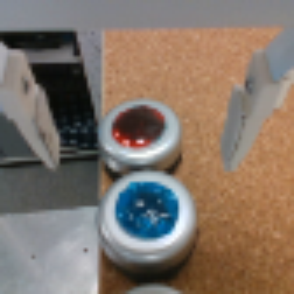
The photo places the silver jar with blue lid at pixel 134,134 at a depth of 28.5 cm.
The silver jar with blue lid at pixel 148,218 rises 4.5 cm from the table.
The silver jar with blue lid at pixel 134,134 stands 4.4 cm high.
